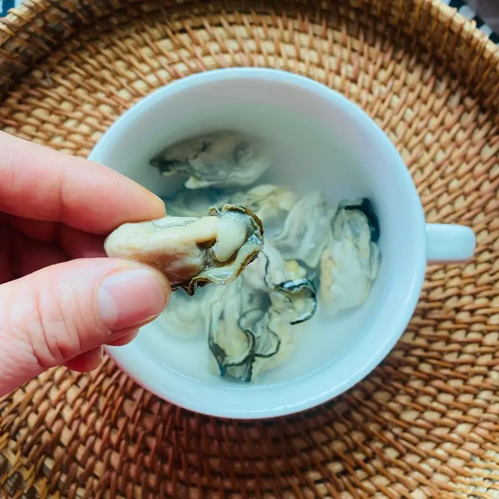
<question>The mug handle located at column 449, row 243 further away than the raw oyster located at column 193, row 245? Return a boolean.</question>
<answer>True</answer>
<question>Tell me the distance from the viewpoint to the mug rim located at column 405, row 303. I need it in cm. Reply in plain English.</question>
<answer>The mug rim located at column 405, row 303 appears at a camera distance of 24 cm.</answer>
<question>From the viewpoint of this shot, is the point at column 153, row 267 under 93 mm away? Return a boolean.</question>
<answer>False</answer>
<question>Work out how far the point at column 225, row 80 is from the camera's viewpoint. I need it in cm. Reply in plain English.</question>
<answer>The depth of the point at column 225, row 80 is 25 cm.</answer>
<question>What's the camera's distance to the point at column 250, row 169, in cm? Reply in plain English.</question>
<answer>In this image, the depth of the point at column 250, row 169 is roughly 27 cm.</answer>
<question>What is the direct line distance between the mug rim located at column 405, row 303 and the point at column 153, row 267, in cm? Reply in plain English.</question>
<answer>The mug rim located at column 405, row 303 and the point at column 153, row 267 are 8 cm apart.</answer>
